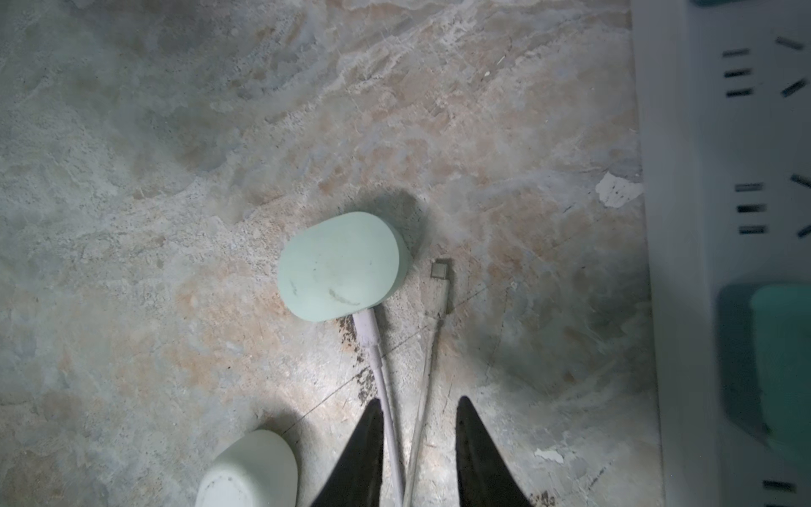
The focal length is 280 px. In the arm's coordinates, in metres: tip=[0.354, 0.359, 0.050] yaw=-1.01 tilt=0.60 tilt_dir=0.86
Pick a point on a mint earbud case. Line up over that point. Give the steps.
Mint earbud case: at (341, 265)
Spot straight below the gripper: (431, 374)
Offset right in the picture ≈ -0.035 m
Offset up in the picture ≈ 0.047 m
Picture right, in the arm's axes = (cos(yaw), sin(yaw)) = (cos(-1.01), sin(-1.01)) = (0.532, -0.847)
Picture up, in the arm's axes = (-sin(yaw), cos(yaw)) = (0.847, 0.532)
Move = offset right · picture right + offset up · picture up = -0.035 · (0.532, -0.847) + 0.047 · (0.847, 0.532) = (0.021, 0.055) m
Goal = tip + move = (0.354, 0.359) + (0.021, 0.055) = (0.375, 0.414) m
Length of the move = √(0.021² + 0.055²) = 0.059 m
Lined up to begin with (within 0.02 m)? 0.059 ≥ 0.02, so no
